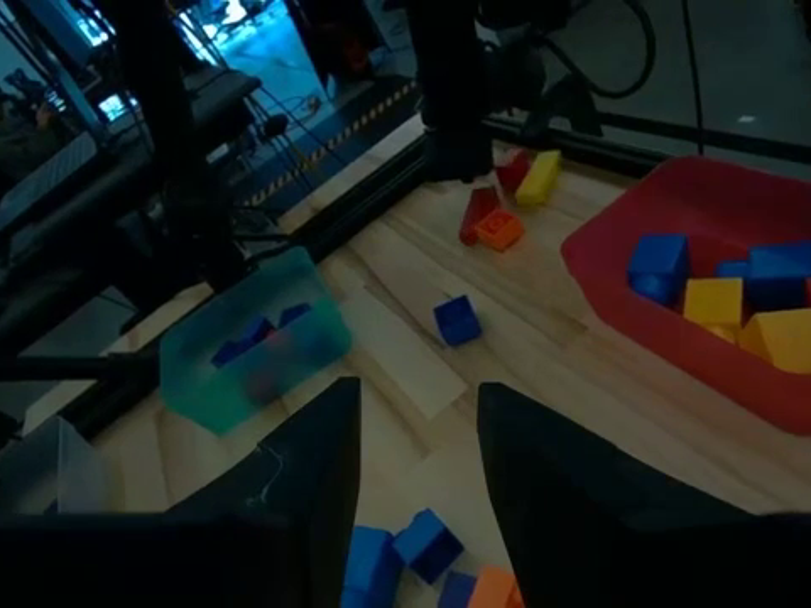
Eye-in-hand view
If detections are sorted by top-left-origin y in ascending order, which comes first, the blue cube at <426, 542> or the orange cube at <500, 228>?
the orange cube
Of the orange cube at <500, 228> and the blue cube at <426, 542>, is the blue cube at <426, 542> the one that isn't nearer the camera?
no
